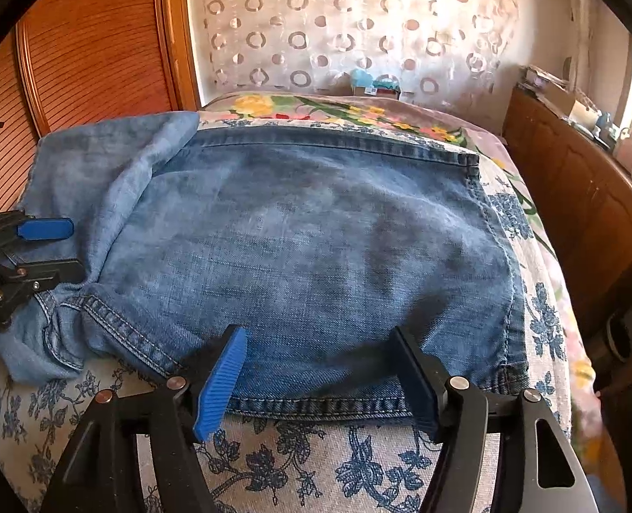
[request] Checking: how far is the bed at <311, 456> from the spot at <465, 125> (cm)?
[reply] Around 136.5 centimeters.
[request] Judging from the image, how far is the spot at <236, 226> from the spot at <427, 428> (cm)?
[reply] Around 15.0 centimeters.
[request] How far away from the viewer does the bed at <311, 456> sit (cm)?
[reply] Around 10.0 centimeters.
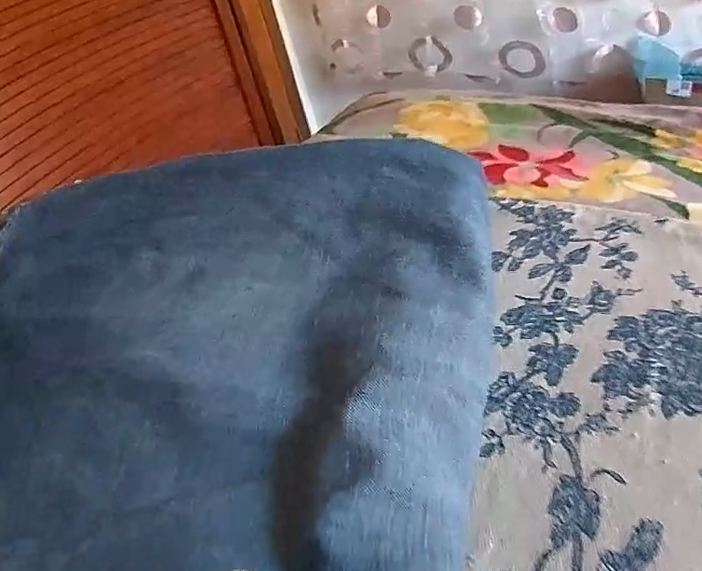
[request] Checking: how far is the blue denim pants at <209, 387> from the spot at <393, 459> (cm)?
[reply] Around 7.1 centimeters.
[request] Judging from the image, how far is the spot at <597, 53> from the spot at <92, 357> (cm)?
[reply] Around 192.1 centimeters.
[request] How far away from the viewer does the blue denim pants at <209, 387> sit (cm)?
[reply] Around 19.0 centimeters.
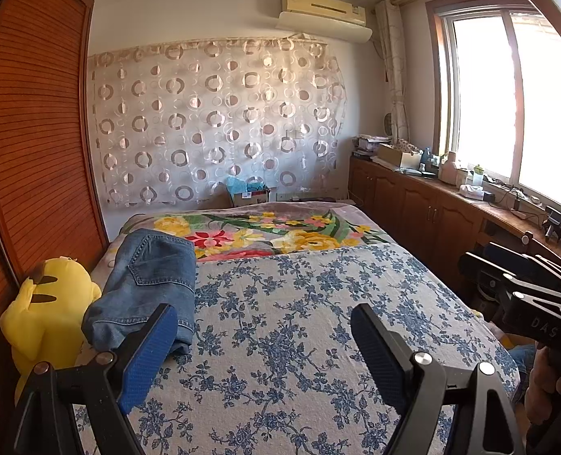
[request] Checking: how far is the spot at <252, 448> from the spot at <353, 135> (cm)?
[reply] Around 240.9 centimeters.
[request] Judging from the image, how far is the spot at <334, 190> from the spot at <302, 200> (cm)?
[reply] Around 34.7 centimeters.
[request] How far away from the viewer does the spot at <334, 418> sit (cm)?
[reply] Around 20.7 centimeters.
